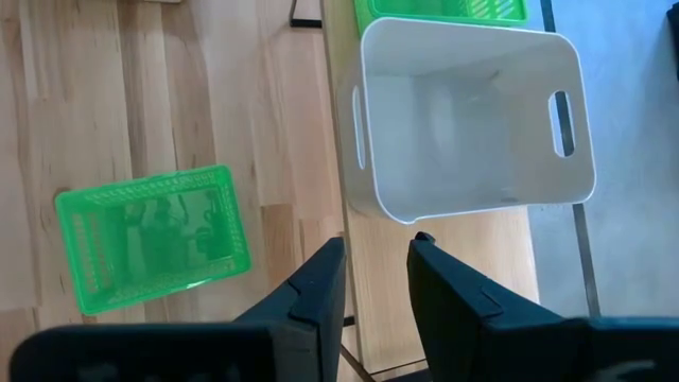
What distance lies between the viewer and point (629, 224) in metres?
1.781

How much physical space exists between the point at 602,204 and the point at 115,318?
2066 mm

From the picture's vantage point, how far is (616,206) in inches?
69.37

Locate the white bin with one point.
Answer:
[466,117]

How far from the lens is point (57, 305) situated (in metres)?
0.347

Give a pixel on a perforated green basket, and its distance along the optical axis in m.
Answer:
(149,249), 0.376 m

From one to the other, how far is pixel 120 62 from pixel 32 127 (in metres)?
0.111

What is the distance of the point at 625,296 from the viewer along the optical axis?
5.649ft

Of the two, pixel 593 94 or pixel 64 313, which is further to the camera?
pixel 593 94

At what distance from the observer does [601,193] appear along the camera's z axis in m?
1.735

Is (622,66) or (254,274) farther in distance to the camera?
(622,66)

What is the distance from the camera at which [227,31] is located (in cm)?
42.4

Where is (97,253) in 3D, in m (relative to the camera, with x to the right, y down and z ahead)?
(-0.252, 0.061, 0.347)

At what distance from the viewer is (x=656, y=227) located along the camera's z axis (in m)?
1.845

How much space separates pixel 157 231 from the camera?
1.246 feet

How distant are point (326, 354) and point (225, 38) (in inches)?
17.49

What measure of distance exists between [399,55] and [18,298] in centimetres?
42.9

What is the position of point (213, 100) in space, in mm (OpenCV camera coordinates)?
(-157, -111, 412)

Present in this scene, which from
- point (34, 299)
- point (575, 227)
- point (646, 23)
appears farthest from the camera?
point (646, 23)
